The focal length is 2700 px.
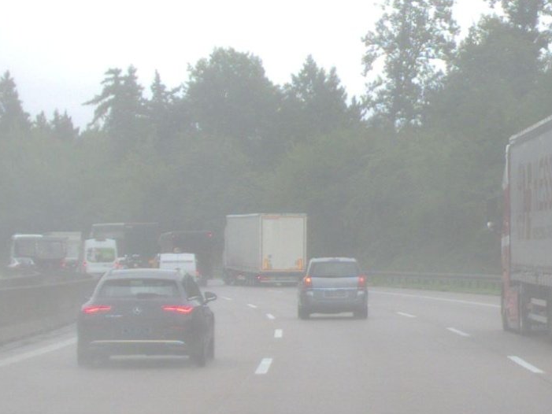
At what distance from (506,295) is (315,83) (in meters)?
4.36

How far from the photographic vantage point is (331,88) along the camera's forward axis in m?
41.3

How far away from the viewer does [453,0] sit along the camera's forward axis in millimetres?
41232

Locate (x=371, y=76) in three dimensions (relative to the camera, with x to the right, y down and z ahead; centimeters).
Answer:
(146, -199, 4139)

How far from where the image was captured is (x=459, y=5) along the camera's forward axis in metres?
41.2

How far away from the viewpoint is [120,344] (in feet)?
119

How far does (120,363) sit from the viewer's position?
36.4 m

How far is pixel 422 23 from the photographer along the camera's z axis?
136 ft

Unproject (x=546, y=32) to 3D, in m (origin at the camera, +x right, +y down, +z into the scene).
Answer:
(4.11, -2.64, 41.06)

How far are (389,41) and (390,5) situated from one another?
1.78 feet

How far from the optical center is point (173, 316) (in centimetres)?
3642

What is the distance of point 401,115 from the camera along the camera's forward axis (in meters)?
41.3

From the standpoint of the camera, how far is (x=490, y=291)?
41.2 metres

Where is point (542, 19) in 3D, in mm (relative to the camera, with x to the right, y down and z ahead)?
(4067, -2848, 41088)
